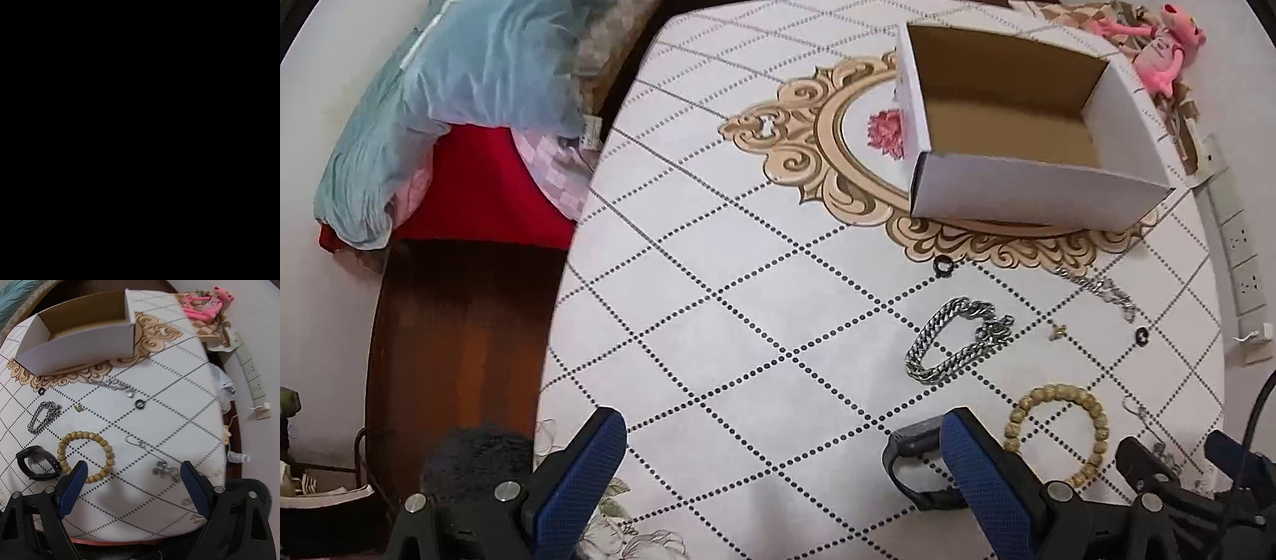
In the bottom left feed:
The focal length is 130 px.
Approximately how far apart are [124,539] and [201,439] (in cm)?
19.5

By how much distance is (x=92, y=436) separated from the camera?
16.1 centimetres

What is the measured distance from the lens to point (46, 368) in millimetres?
164

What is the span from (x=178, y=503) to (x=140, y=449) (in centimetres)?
9.8

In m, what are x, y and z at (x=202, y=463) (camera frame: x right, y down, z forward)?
(0.089, 0.060, 0.168)

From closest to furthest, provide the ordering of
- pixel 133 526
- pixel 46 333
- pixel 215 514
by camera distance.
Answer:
pixel 215 514 < pixel 133 526 < pixel 46 333

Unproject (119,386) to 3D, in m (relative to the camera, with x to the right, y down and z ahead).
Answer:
(-0.028, -0.047, 0.182)

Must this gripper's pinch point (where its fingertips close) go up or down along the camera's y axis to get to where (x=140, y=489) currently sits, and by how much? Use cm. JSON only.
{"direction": "down", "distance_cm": 4.8}

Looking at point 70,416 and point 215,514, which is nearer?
point 215,514

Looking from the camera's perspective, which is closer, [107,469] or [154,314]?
[107,469]

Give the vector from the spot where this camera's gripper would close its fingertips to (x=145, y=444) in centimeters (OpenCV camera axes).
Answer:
(1.2, -1.1, 4.2)

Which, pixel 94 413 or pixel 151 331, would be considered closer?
pixel 94 413

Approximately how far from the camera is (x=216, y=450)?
0.566 ft

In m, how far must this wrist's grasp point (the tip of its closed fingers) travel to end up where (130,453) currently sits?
0.040

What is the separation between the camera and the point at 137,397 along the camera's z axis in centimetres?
18.0

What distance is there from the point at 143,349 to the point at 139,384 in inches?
2.64

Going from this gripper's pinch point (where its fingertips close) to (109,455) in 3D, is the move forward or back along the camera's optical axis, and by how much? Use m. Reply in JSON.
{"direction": "forward", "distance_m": 0.034}

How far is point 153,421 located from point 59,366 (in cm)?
16.9

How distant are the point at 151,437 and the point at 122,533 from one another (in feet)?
0.501

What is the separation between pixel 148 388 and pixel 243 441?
26.01 inches

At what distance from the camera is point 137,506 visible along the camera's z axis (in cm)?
15.3

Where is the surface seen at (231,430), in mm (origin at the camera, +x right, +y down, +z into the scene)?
(509, 54, 611)

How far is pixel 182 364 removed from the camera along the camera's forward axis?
0.641 feet

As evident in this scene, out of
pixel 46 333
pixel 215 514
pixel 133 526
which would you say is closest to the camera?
pixel 215 514

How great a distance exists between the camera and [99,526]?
0.143 m

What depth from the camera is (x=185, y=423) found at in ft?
0.582

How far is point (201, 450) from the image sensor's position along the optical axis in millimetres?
171
